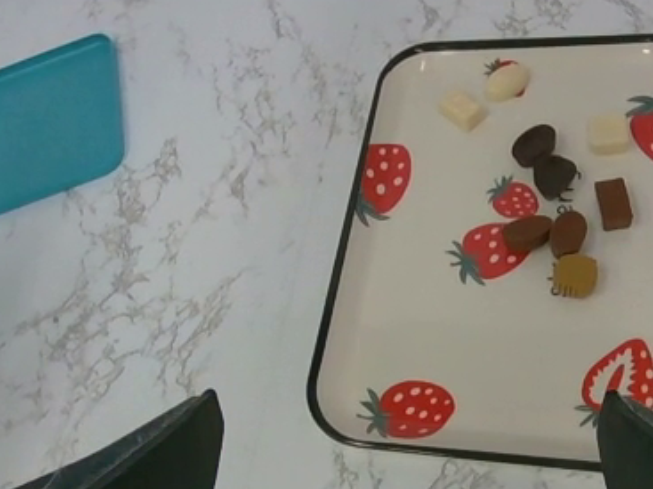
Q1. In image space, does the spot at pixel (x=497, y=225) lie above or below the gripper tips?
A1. Above.

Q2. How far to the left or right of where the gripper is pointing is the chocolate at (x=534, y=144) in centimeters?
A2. Right 9.4 centimeters.

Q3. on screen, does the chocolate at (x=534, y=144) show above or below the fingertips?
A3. Above.

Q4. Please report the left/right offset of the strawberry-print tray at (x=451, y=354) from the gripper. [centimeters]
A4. Right 2.8 centimeters.

